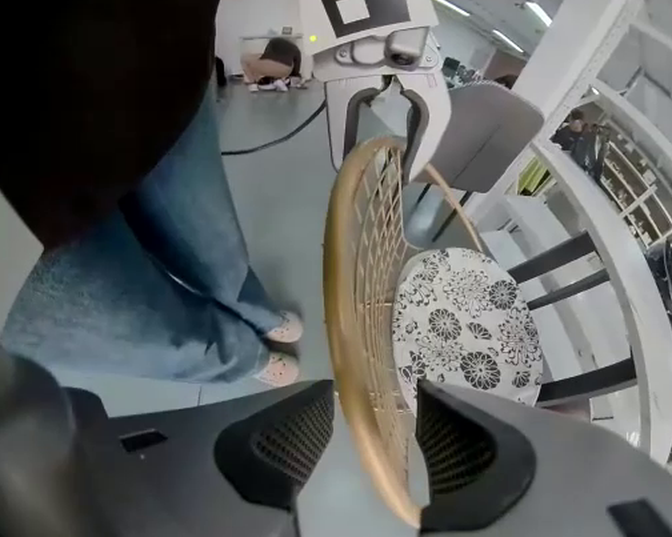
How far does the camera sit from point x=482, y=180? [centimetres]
59.0 centimetres

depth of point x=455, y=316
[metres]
0.381 metres

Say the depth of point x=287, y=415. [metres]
0.070 metres

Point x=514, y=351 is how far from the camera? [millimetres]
323 millimetres

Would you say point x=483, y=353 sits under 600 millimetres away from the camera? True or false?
True

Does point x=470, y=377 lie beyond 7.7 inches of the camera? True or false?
True

